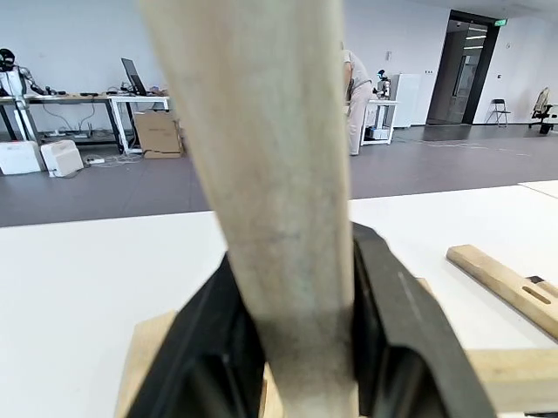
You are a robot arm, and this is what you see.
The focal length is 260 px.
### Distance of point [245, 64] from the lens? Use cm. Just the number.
4.0

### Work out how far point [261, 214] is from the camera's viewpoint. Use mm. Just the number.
52

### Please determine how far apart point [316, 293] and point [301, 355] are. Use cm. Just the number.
1.9

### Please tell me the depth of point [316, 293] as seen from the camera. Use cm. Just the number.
5.6

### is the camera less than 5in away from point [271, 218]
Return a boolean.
True

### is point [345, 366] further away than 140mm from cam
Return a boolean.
False

